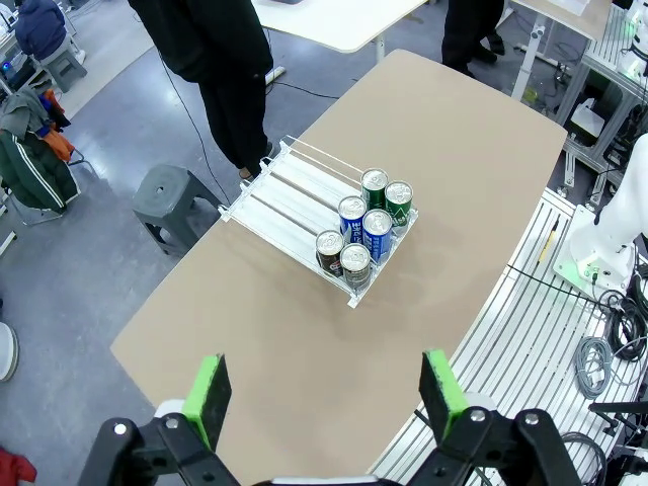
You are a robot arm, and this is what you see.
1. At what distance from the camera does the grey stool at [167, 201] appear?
1464 millimetres
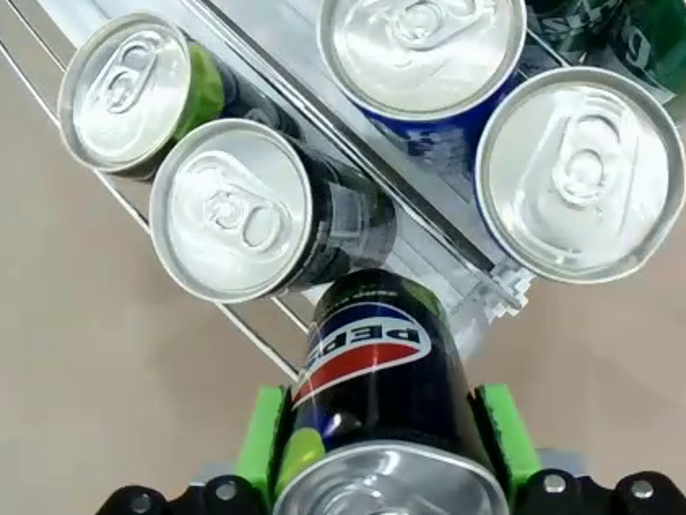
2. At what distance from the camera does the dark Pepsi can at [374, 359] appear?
132 millimetres
